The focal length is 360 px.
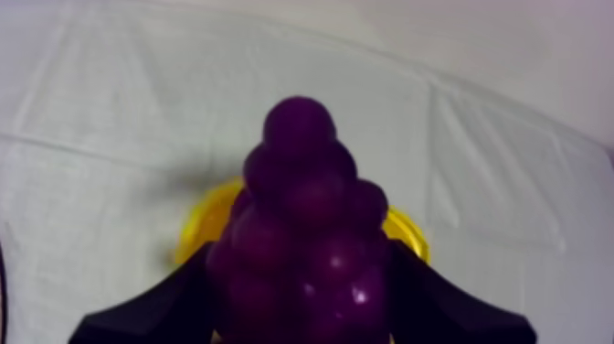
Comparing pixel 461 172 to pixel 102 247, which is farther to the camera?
pixel 461 172

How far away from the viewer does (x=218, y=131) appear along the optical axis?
13.36 inches

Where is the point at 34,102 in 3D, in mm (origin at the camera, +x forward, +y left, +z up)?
(296, 313, 79)

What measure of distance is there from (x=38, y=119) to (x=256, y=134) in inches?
9.72

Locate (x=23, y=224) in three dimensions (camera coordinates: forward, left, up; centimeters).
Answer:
(26.7, 29.8, -5.2)

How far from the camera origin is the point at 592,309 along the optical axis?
1.328 feet

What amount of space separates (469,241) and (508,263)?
71 millimetres

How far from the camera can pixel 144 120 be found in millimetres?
324

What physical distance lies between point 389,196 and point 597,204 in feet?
1.31

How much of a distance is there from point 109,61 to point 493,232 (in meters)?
0.49

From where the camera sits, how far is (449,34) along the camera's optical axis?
1.211 feet

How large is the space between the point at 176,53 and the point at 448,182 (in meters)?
0.34

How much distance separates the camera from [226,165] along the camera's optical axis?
1.092 feet

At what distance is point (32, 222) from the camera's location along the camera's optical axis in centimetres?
27.0

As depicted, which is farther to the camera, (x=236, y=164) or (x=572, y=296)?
(x=572, y=296)

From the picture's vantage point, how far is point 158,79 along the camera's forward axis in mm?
337

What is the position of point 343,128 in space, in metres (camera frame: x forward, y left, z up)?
(0.372, -0.027, 0.047)

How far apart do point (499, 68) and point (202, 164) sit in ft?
1.23

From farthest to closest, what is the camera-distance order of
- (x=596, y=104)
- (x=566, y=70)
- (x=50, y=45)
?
(x=596, y=104)
(x=566, y=70)
(x=50, y=45)

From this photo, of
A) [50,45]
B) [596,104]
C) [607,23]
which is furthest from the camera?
[596,104]

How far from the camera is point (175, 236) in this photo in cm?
30.6

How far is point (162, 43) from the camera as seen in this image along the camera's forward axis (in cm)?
34.7

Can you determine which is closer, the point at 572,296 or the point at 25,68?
the point at 25,68
